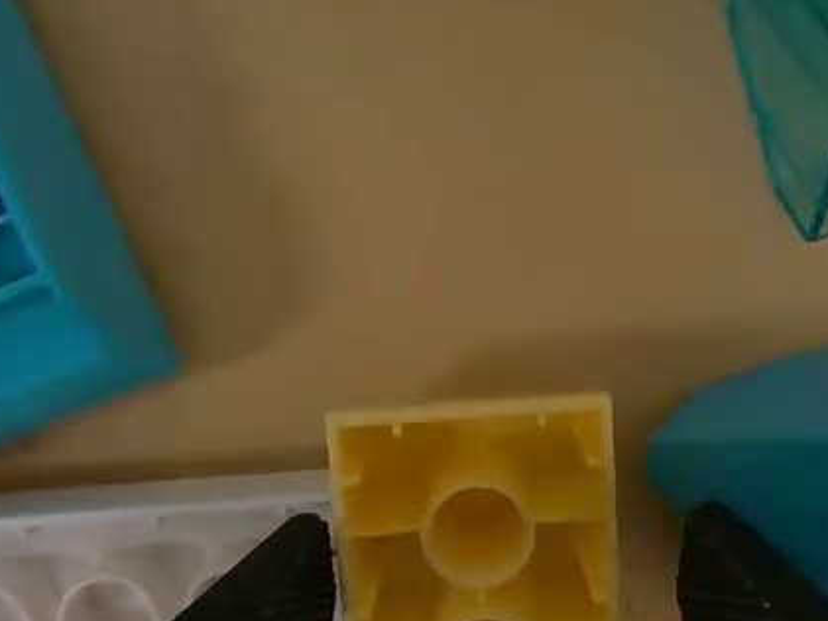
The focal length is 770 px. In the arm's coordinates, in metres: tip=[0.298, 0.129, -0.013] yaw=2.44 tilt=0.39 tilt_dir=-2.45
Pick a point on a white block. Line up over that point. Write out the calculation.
White block: pixel (115, 598)
Where the gripper would land: (510, 551)
Gap right in the picture ≈ -0.053 m
Gap up in the picture ≈ -0.009 m
Picture right, in the arm's axes = (cos(yaw), sin(yaw)) = (cos(2.44), sin(2.44)) = (-0.764, 0.645)
Picture up, in the arm's axes = (-sin(yaw), cos(yaw)) = (-0.645, -0.764)
Move = gap right × picture right + gap up × picture up = -0.053 × (-0.764, 0.645) + (-0.009) × (-0.645, -0.764) = (0.046, -0.027) m
Goal = tip + move = (0.298, 0.129) + (0.046, -0.027) = (0.344, 0.102) m
Distance to move = √(0.046² + (-0.027)²) = 0.053 m
Lined up before moving (within 0.02 m)? 0.053 ≥ 0.02, so no
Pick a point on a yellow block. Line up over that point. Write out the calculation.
Yellow block: pixel (478, 568)
Where the gripper would land: (510, 551)
Gap right in the picture ≈ -0.005 m
Gap up in the picture ≈ 0.005 m (measured parallel to the ground, though from here the point appears below the landing spot)
Picture right, in the arm's axes = (cos(yaw), sin(yaw)) = (cos(2.44), sin(2.44)) = (-0.764, 0.645)
Picture up, in the arm's axes = (-sin(yaw), cos(yaw)) = (-0.645, -0.764)
Move = gap right × picture right + gap up × picture up = -0.005 × (-0.764, 0.645) + 0.005 × (-0.645, -0.764) = (0.001, -0.007) m
Goal = tip + move = (0.298, 0.129) + (0.001, -0.007) = (0.299, 0.122) m
Distance to move = √(0.001² + (-0.007)²) = 0.007 m
Lined up before moving (within 0.02 m)? 0.007 < 0.02, so yes
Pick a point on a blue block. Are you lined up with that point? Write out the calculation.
Blue block: pixel (28, 226)
Where the gripper would land: (510, 551)
Gap right in the picture ≈ -0.053 m
Gap up in the picture ≈ 0.041 m
Picture right, in the arm's axes = (cos(yaw), sin(yaw)) = (cos(2.44), sin(2.44)) = (-0.764, 0.645)
Picture up, in the arm's axes = (-sin(yaw), cos(yaw)) = (-0.645, -0.764)
Move = gap right × picture right + gap up × picture up = -0.053 × (-0.764, 0.645) + 0.041 × (-0.645, -0.764) = (0.014, -0.066) m
Goal = tip + move = (0.298, 0.129) + (0.014, -0.066) = (0.312, 0.063) m
Distance to move = √(0.014² + (-0.066)²) = 0.067 m
Lined up (within 0.02 m)? 0.067 ≥ 0.02, so no
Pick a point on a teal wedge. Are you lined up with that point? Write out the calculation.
Teal wedge: pixel (807, 441)
Where the gripper would land: (510, 551)
Gap right in the picture ≈ 0.029 m
Gap up in the picture ≈ 0.018 m
Picture right, in the arm's axes = (cos(yaw), sin(yaw)) = (cos(2.44), sin(2.44)) = (-0.764, 0.645)
Picture up, in the arm's axes = (-sin(yaw), cos(yaw)) = (-0.645, -0.764)
Move = gap right × picture right + gap up × picture up = 0.029 × (-0.764, 0.645) + 0.018 × (-0.645, -0.764) = (-0.034, 0.005) m
Goal = tip + move = (0.298, 0.129) + (-0.034, 0.005) = (0.264, 0.134) m
Distance to move = √((-0.034)² + 0.005²) = 0.034 m
Lined up (within 0.02 m)? 0.034 ≥ 0.02, so no
